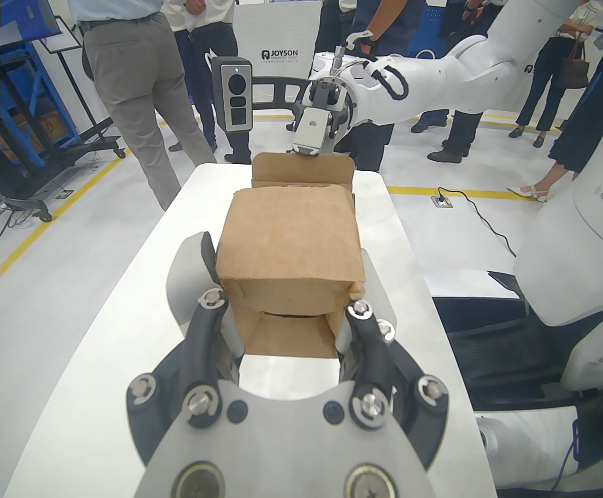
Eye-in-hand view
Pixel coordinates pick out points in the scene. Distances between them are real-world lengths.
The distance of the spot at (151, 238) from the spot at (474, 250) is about 159.9 centimeters.
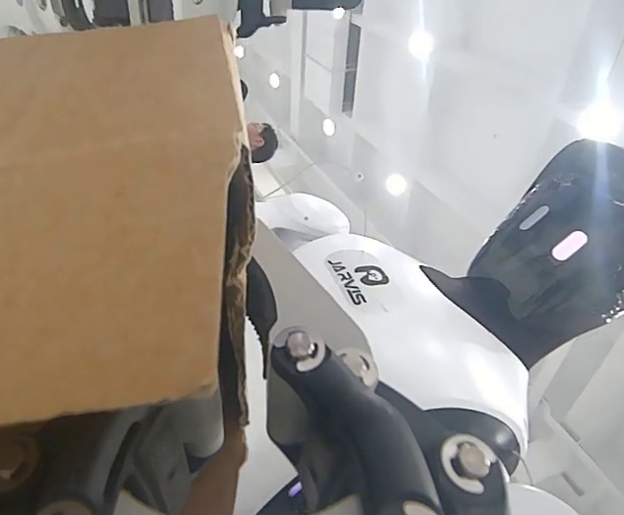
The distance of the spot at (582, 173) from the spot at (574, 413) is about 513.7 centimeters.
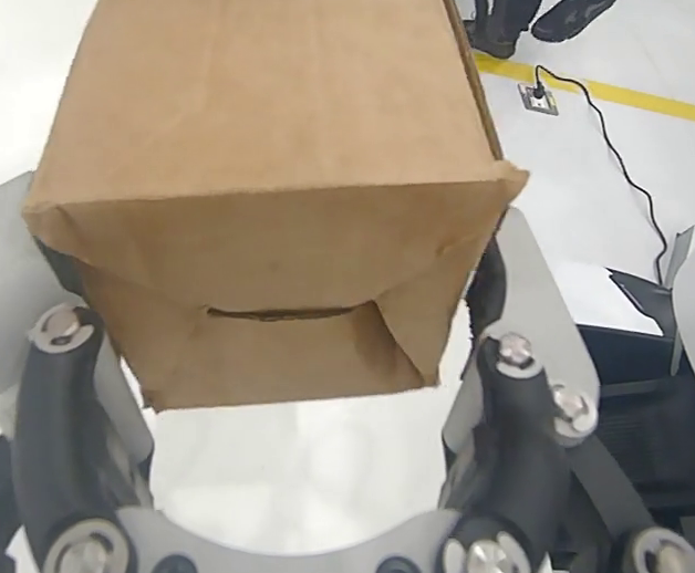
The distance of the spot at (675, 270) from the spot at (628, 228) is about 16.9 centimeters.
